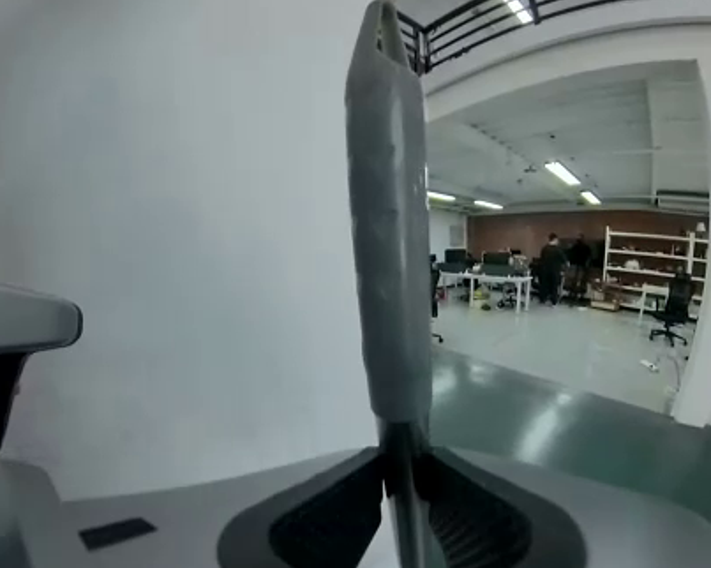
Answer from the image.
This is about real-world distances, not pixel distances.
- direct distance pixel x=443, y=104–pixel x=244, y=131: 2.7 m
- distance camera to pixel x=510, y=445: 1.1 m
- pixel x=628, y=150 distance from lens: 2.3 m
- farther-by pixel x=498, y=76 vs pixel x=244, y=131: 1.4 m
